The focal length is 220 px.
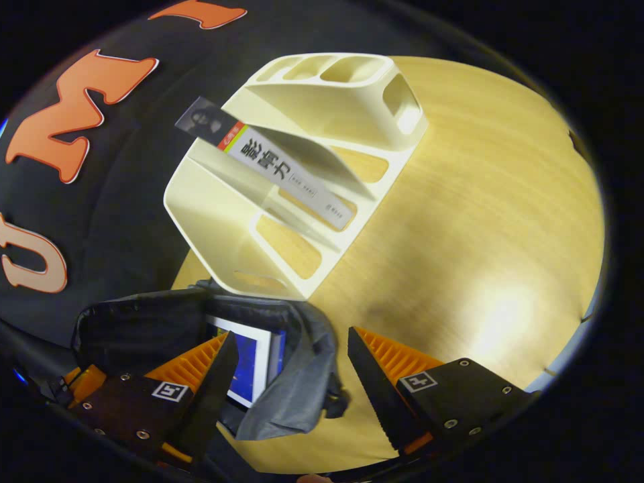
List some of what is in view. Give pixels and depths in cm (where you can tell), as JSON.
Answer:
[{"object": "blue book", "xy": [253, 365]}, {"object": "shelf", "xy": [335, 100], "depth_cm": 19.9}]

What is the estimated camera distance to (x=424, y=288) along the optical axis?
0.20 m

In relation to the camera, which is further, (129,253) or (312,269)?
(129,253)

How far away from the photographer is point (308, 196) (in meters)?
0.21

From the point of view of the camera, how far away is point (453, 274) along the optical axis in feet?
0.61

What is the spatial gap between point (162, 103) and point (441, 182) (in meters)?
0.53

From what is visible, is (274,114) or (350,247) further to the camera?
(274,114)

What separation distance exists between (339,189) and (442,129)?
0.19 metres

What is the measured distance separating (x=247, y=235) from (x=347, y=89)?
1.005 feet

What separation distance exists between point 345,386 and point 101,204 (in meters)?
0.61

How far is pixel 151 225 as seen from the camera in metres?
0.42

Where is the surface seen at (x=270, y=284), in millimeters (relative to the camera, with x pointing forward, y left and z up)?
(265, 65, -62)

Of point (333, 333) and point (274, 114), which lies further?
point (274, 114)

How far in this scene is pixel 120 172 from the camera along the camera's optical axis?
287 millimetres

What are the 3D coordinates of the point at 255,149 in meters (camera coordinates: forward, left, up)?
(0.146, 0.048, 0.081)

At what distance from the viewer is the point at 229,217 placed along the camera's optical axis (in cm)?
35.6

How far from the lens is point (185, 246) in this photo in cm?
53.3

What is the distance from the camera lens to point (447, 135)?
0.22 m
